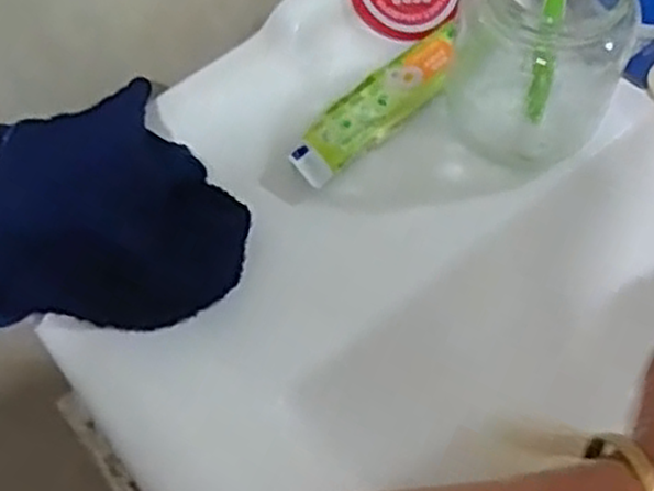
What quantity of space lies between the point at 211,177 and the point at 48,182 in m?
0.088

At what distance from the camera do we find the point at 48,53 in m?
0.460

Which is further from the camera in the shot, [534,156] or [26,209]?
[534,156]

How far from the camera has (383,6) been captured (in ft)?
1.565

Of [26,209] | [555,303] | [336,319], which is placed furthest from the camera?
[555,303]

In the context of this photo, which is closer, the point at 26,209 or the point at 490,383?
the point at 26,209

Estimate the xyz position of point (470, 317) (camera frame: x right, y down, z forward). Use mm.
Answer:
(77, 38, 452)

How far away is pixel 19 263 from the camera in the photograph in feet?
1.293

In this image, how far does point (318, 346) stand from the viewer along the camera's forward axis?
0.420 metres

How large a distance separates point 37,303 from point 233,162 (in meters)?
0.120

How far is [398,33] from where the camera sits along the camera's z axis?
479mm

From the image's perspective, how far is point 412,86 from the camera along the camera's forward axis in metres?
0.467

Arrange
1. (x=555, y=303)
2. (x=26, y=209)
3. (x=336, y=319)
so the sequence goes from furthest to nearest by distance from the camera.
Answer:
(x=555, y=303)
(x=336, y=319)
(x=26, y=209)

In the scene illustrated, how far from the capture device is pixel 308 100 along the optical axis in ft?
1.543

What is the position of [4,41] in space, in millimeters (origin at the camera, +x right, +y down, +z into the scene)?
(-159, -101, 440)

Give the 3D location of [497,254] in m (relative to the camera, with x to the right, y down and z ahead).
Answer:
(0.091, 0.005, 0.454)

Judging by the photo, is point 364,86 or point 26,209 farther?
point 364,86

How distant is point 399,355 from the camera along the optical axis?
1.388 ft

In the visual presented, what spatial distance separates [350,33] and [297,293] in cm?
15.0

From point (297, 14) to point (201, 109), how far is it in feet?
0.250

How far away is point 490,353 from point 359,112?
0.488 ft

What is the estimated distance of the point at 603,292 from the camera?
1.669 feet

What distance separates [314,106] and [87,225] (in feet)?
0.471
